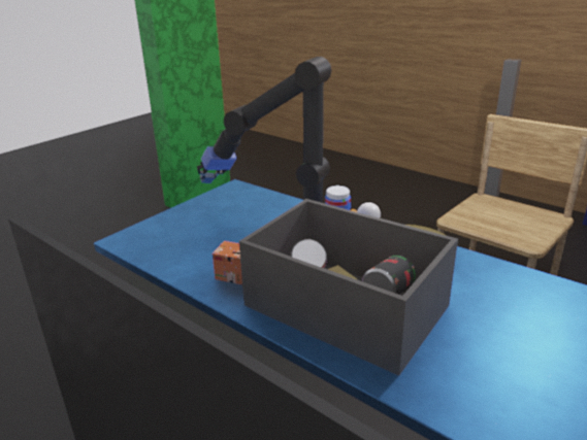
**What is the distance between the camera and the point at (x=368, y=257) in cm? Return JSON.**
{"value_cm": 119.5}

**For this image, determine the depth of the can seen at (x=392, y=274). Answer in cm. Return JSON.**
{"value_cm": 99.3}

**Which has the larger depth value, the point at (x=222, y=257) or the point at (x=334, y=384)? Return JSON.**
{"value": "point at (x=222, y=257)"}

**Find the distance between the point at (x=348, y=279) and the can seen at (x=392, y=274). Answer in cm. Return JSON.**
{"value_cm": 11.5}

